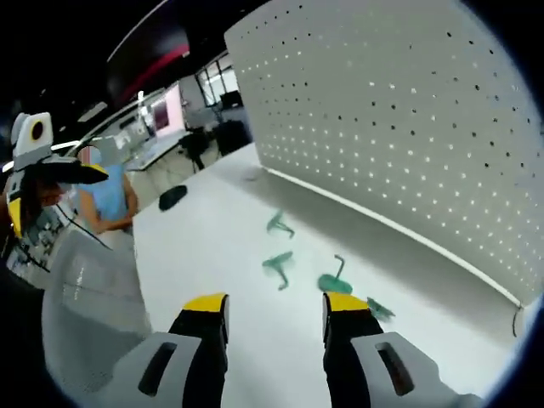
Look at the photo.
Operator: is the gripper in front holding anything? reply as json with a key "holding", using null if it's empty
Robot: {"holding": null}
Operator: What's the as-the-crow-flies distance from the spot at pixel [186, 222] to the hooks @ [279, 265] (inches)?
Robot: 9.4 inches.
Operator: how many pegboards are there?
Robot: just one
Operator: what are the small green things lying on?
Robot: the white table
Operator: Estimate depth: the spot at pixel [406, 331]. (in inches)
Robot: 5.0 inches.
Operator: Quick check: how far is the spot at pixel [406, 331] from the spot at pixel [133, 165] (inches)?
Robot: 38.8 inches.
Operator: What is the depth value of the hooks @ [279, 265] (inches)?
Robot: 9.4 inches.
